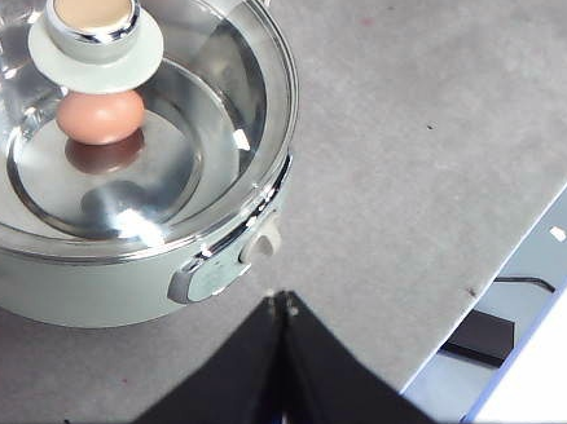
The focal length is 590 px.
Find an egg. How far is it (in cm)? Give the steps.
Position in the image: (106, 118)
Edge pixels: (57, 119), (144, 116)
Size in pixels = √((144 − 57)² + (119 − 116)²) = 87 px
Physical size ≈ 4.9 cm
Depth = focal length × physical size ÷ size in pixels = 590 × 4.9 ÷ 87 = 33.2 cm
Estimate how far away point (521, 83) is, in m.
0.61
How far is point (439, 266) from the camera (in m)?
0.50
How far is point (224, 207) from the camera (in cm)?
33.4
